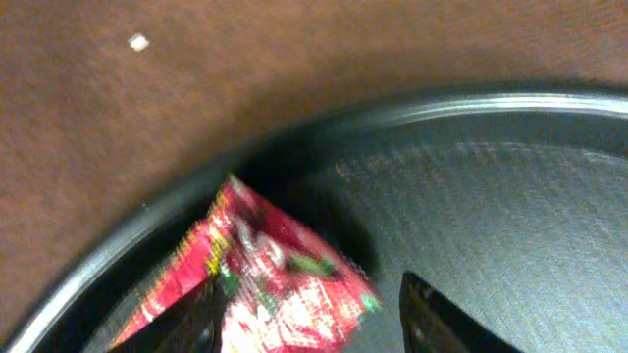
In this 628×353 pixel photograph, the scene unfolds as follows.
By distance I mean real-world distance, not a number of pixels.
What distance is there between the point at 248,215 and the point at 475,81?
0.090m

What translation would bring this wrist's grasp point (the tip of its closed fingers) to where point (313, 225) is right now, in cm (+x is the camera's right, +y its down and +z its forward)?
(0.0, -1.7, 1.5)

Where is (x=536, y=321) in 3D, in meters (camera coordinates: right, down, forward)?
(0.077, 0.050, 0.110)

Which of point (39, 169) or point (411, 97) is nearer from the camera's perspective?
point (411, 97)

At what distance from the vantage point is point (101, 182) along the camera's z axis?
4.57 inches

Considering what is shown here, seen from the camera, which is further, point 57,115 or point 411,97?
point 57,115

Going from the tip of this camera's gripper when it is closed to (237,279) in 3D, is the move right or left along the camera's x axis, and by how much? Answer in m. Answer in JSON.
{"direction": "left", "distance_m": 0.021}

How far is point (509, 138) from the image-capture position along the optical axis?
10.4 centimetres

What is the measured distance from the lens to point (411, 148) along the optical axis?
0.345ft

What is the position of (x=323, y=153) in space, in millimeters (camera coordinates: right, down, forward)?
(3, -8, 102)

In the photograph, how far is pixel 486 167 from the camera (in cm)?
10.7

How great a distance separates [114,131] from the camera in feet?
0.379

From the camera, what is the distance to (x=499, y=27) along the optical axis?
0.111 metres

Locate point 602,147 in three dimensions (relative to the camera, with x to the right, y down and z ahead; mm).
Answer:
(94, -10, 102)

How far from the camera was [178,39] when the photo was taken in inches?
4.48

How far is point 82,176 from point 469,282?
14.4 centimetres

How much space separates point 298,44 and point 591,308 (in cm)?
13.7

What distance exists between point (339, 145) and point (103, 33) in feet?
0.313

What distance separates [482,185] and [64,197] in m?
0.150

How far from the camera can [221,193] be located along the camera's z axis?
97 mm

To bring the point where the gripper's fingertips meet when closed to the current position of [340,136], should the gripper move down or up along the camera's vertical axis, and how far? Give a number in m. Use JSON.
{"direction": "up", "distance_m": 0.046}

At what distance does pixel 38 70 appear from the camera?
0.379ft

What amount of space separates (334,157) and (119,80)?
0.273 ft

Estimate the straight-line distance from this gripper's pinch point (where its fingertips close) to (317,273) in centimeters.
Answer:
0.7
